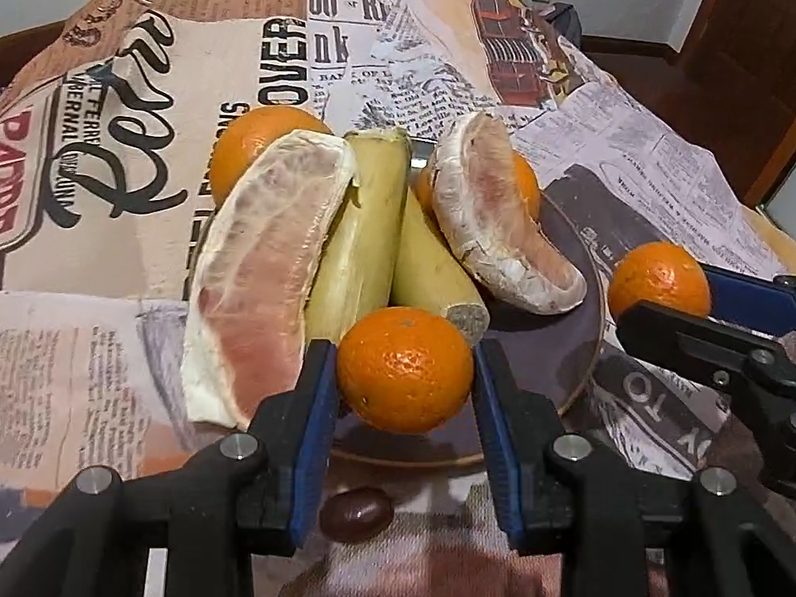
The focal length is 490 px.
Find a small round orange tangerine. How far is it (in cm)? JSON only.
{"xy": [405, 369], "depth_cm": 10.5}
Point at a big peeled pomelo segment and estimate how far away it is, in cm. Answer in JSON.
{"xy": [258, 257], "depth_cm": 16.9}
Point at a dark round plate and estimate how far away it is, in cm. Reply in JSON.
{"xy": [551, 354], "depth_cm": 21.0}
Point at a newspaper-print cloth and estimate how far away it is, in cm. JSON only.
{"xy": [280, 33], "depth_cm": 42.1}
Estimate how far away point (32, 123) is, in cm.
26.5
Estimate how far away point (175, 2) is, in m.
0.408
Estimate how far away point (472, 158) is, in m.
0.202
